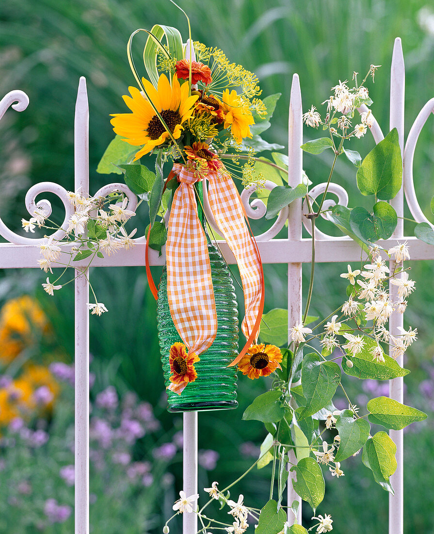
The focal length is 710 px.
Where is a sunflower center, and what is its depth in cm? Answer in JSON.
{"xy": [158, 124], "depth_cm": 69.1}
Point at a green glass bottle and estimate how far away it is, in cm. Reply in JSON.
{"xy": [219, 352], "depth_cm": 71.2}
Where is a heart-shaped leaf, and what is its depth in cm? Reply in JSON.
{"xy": [382, 169], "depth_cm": 75.6}
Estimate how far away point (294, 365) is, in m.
0.740
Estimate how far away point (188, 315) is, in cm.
69.4
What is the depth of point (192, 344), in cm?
69.1
